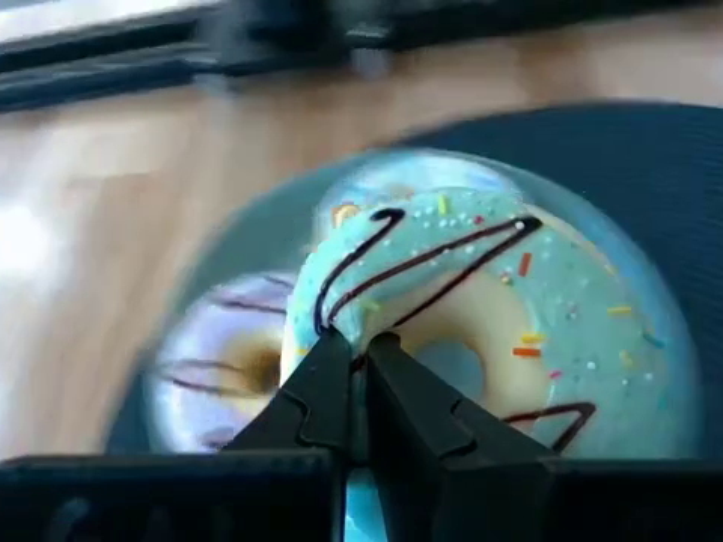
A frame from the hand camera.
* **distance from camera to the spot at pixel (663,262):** 206 millimetres
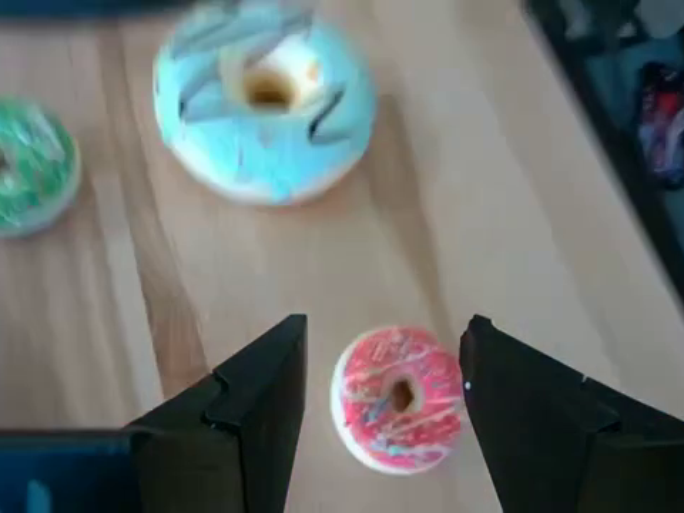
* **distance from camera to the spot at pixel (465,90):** 230 millimetres
